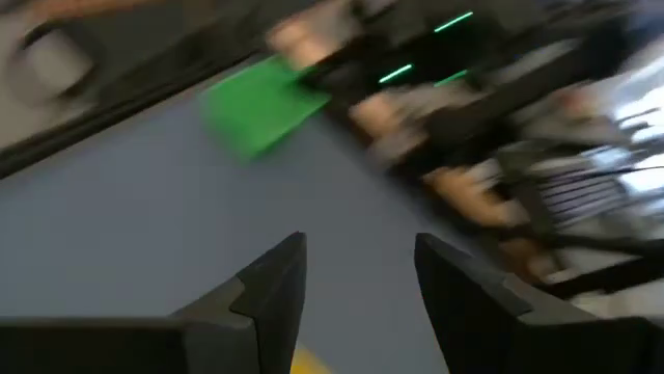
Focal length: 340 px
Along the camera's viewing axis, the point at <593, 254> is 57.2 cm out.
The distance between the lens and the point at <599, 239> is 55.8 cm.
The distance between the camera and the point at <273, 235> comes out to 47.3 cm.
In camera coordinates, the point at <252, 223> has a depth of 46.6 cm.
The camera sees the point at <350, 152> at a depth of 64.6 cm.
Of the two, the point at <561, 274> and the point at <424, 244>, the one nearest the camera is the point at <424, 244>.
